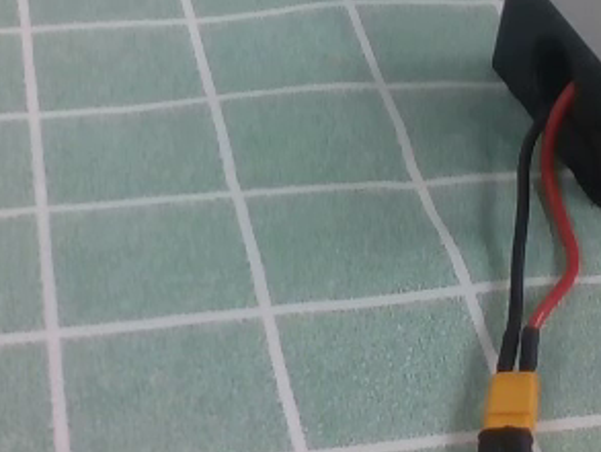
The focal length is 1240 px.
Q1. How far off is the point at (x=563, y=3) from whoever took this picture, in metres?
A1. 0.314

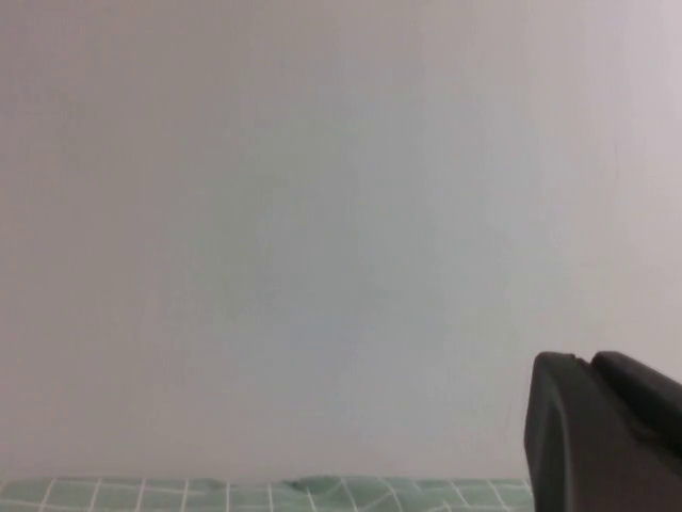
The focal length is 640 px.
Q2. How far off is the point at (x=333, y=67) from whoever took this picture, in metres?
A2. 0.694

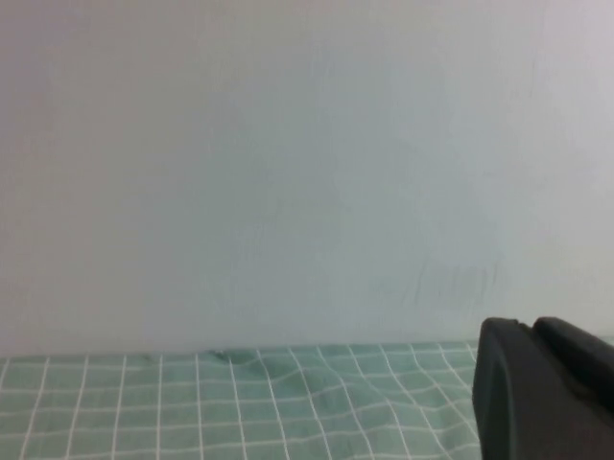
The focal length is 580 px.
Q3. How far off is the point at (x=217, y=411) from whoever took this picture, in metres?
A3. 0.708

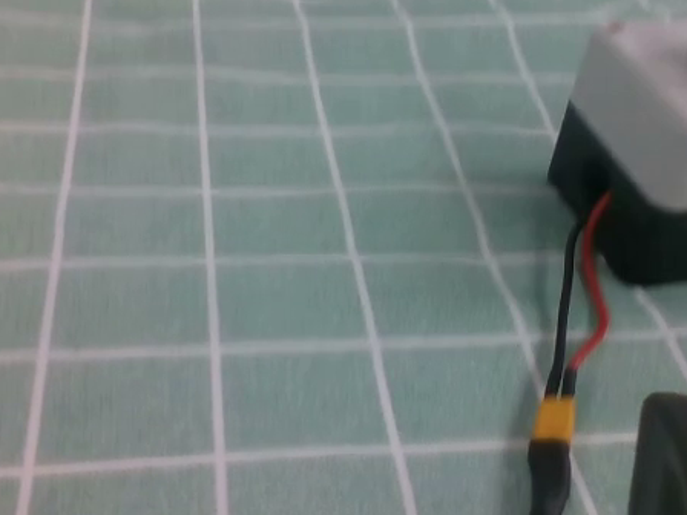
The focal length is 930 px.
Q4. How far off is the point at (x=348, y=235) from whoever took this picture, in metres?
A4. 0.322

